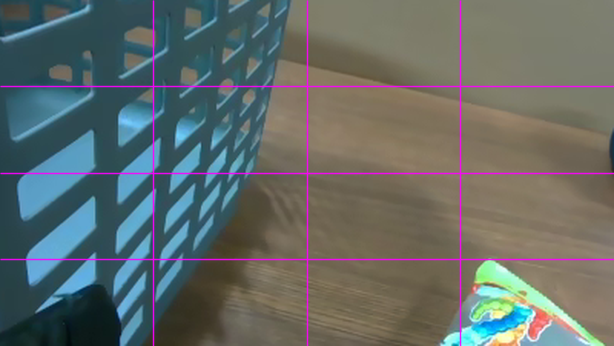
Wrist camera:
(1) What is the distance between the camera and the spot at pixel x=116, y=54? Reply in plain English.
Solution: Seen from the camera, the spot at pixel x=116, y=54 lies at a depth of 136 millimeters.
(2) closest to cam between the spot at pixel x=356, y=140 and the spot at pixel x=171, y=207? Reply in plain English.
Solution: Between the spot at pixel x=356, y=140 and the spot at pixel x=171, y=207, the one that comes first in depth is the spot at pixel x=171, y=207.
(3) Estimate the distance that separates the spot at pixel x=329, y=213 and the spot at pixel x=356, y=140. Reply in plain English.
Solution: In the real scene, the spot at pixel x=329, y=213 and the spot at pixel x=356, y=140 are separated by 117 millimeters, point to point.
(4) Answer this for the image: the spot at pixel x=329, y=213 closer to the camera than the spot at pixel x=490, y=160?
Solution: yes
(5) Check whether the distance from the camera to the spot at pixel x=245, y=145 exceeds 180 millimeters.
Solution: yes
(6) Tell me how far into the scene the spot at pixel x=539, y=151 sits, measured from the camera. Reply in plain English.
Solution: The z-distance from the camera to the spot at pixel x=539, y=151 is 515 millimeters.
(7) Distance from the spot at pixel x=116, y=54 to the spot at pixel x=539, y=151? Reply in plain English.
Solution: The distance from the spot at pixel x=539, y=151 to the spot at pixel x=116, y=54 is 485 millimeters.
